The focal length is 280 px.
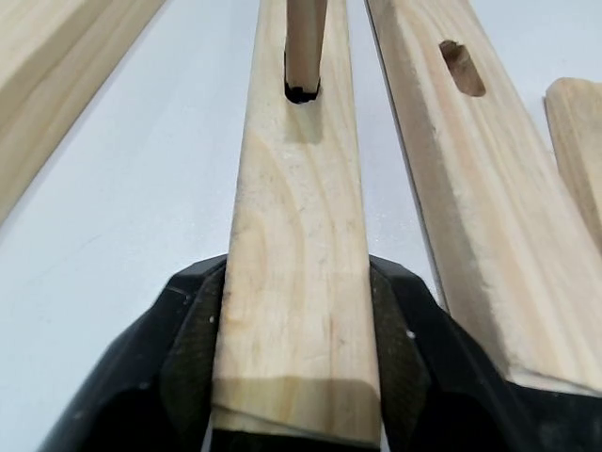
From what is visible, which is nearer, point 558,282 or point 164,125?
point 558,282

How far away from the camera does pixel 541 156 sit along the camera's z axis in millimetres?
101

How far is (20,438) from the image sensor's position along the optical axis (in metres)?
0.07

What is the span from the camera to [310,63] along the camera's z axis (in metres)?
0.09

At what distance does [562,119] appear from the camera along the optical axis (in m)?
0.13

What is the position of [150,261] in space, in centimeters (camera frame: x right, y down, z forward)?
(-5.1, 0.6, 9.7)

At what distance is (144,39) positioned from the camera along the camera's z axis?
0.14 metres

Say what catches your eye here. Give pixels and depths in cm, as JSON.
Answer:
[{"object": "leg", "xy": [295, 234], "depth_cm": 8.1}]

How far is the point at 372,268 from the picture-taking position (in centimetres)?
8.0

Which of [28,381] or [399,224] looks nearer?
[28,381]

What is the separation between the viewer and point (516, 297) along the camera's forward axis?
0.08 m

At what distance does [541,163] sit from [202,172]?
124 millimetres

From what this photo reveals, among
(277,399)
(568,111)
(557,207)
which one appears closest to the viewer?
(277,399)

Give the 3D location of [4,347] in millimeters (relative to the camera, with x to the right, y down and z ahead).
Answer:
(-86, 31, 81)

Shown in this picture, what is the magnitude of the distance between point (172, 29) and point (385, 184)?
13.8 cm

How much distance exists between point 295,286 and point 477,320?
5.2 cm

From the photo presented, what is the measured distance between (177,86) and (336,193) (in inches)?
3.88

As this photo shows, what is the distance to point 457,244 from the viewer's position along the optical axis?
0.09 meters
